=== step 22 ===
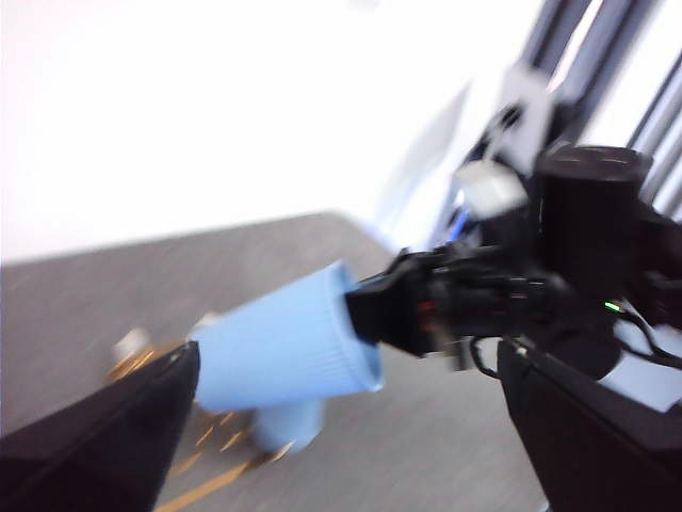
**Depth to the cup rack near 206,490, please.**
In camera coordinates, the cup rack near 206,490 has a depth of 54.6 centimetres.

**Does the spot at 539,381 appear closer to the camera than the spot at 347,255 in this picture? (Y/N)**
Y

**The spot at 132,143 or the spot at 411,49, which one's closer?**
Of the two, the spot at 411,49 and the spot at 132,143, the one nearest the camera is the spot at 132,143.

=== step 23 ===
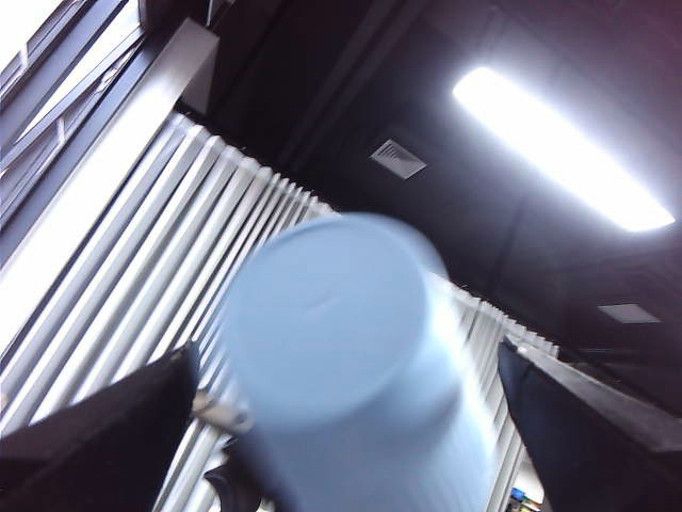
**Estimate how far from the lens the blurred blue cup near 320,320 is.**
The blurred blue cup near 320,320 is at a depth of 12.0 centimetres.

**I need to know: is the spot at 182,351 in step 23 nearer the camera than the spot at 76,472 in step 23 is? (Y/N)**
N

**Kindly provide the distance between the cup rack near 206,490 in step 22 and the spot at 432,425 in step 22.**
Going straight from the cup rack near 206,490 in step 22 to the spot at 432,425 in step 22 covers 32.9 centimetres.

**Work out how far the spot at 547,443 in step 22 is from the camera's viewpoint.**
Along the camera's viewing axis, the spot at 547,443 in step 22 is 10.7 centimetres out.

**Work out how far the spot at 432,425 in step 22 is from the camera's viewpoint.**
In camera coordinates, the spot at 432,425 in step 22 has a depth of 71.5 centimetres.

